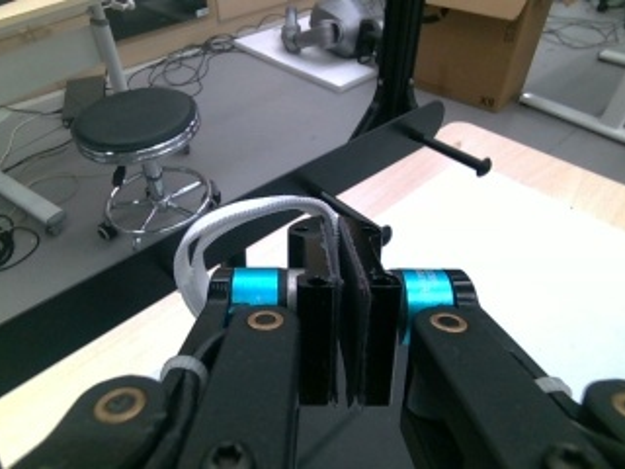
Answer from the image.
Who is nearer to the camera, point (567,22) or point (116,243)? Point (116,243)
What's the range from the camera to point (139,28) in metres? 2.24 metres
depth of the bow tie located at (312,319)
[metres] Bow tie not found
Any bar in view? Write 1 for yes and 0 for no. 1
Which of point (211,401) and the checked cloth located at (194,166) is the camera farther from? No checked cloth visible
